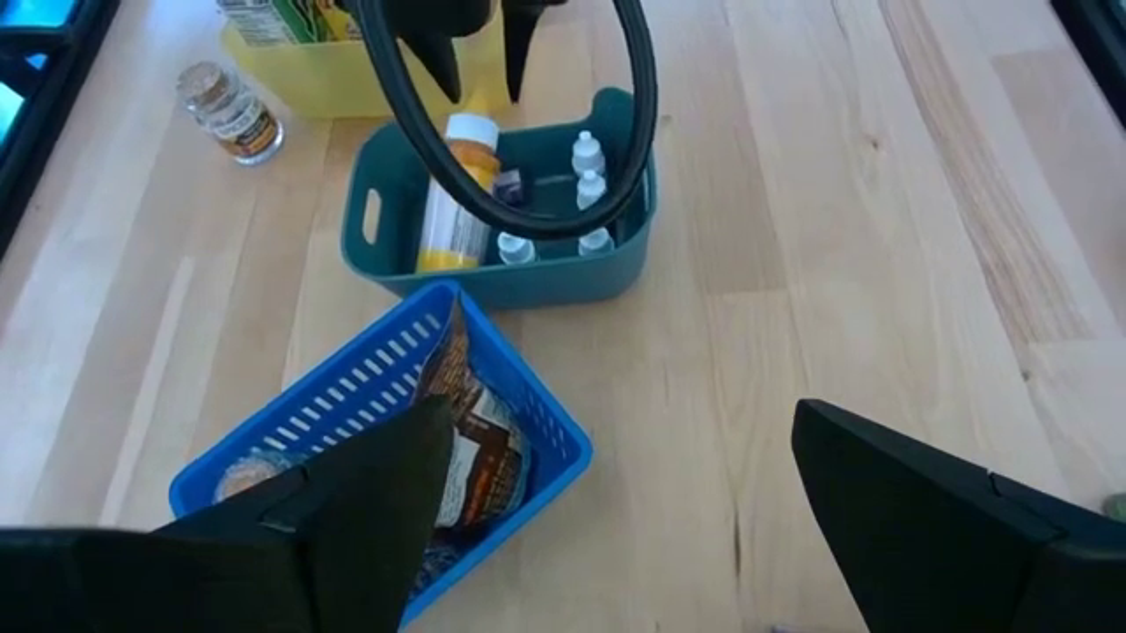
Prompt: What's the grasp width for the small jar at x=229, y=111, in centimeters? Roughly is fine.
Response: around 4 centimeters

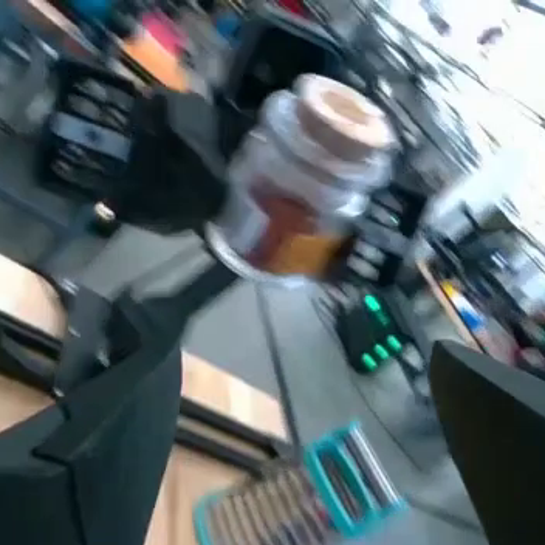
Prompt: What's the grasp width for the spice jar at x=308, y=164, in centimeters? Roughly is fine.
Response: around 4 centimeters

